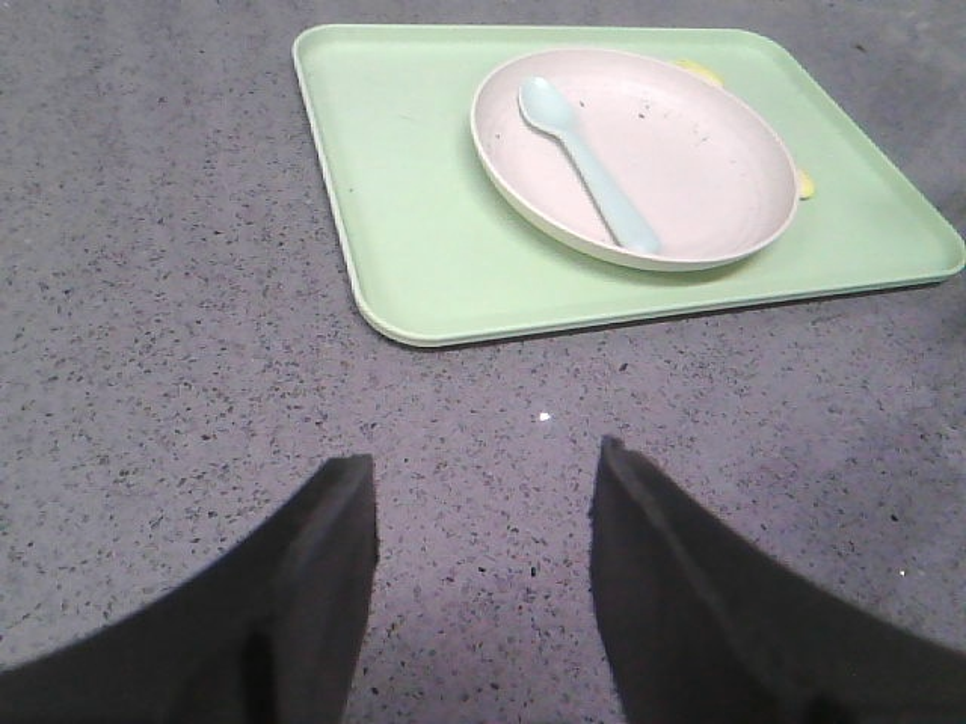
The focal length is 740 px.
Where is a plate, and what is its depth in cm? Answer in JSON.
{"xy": [699, 162], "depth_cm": 47.5}
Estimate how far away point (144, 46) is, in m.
0.460
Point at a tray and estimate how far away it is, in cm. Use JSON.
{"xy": [447, 264], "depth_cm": 38.6}
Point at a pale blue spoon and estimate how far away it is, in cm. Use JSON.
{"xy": [545, 106], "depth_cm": 46.8}
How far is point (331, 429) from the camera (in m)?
0.315
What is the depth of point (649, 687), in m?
0.090
